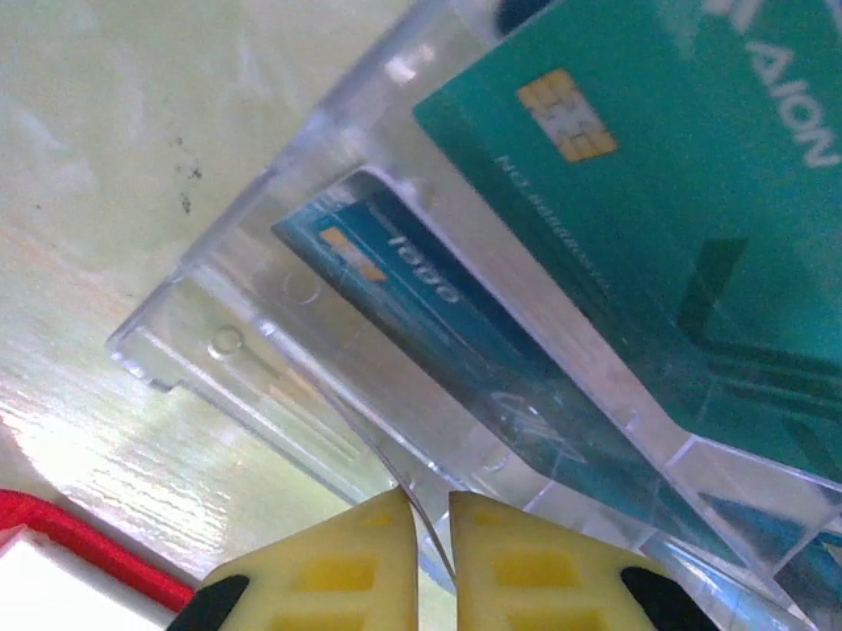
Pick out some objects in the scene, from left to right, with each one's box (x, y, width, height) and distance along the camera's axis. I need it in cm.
red cord: [0, 489, 193, 122], 12.7 cm
teal plastic card: [414, 0, 428, 482], 4.7 cm

